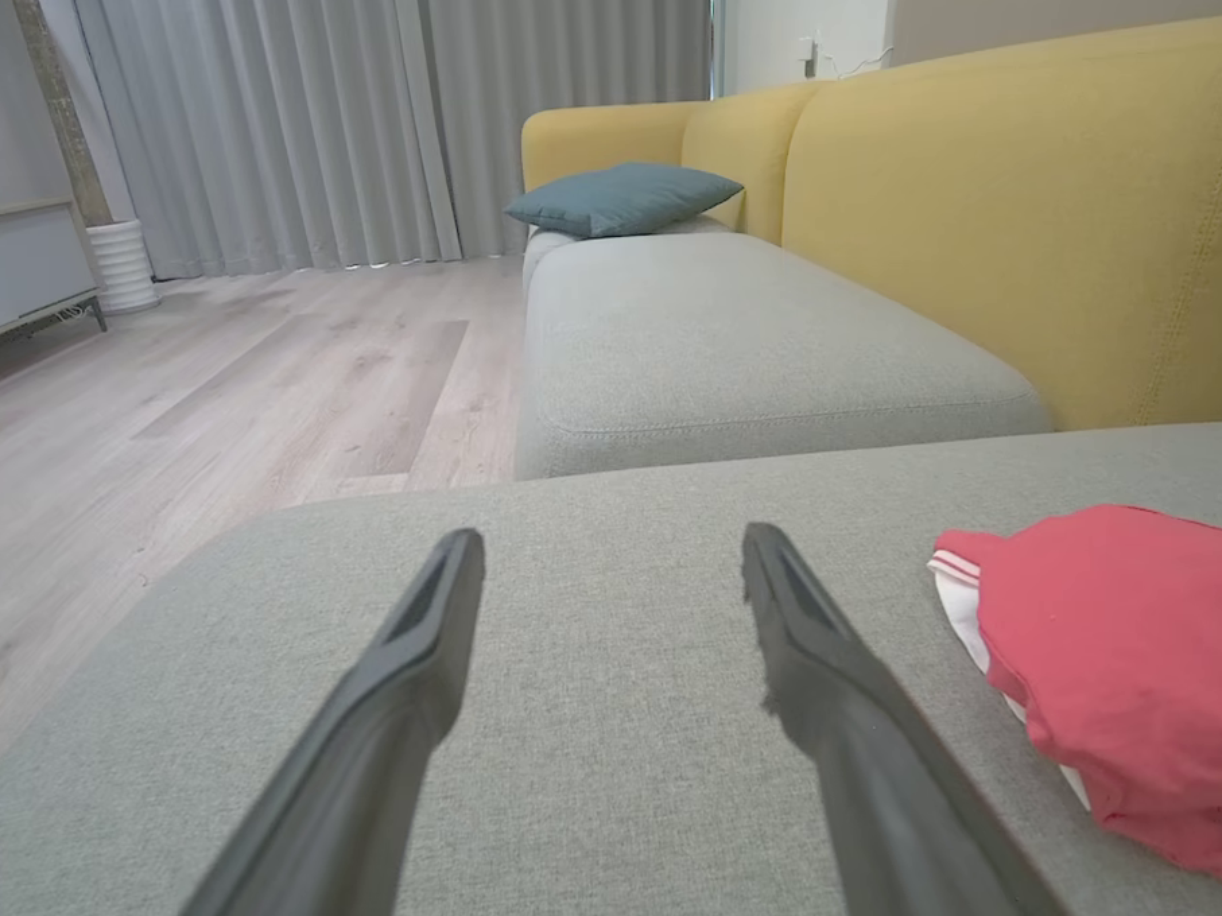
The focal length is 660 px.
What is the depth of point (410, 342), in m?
2.152
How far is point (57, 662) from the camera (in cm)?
87.0
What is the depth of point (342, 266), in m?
3.545
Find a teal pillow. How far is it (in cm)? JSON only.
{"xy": [624, 200], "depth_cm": 163.1}
